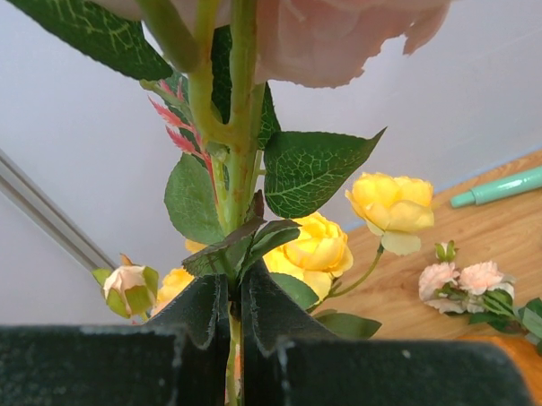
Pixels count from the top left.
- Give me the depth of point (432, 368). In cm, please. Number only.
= 3.3
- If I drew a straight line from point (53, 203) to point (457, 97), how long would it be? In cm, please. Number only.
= 66.8
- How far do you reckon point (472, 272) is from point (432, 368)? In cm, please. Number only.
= 60.4
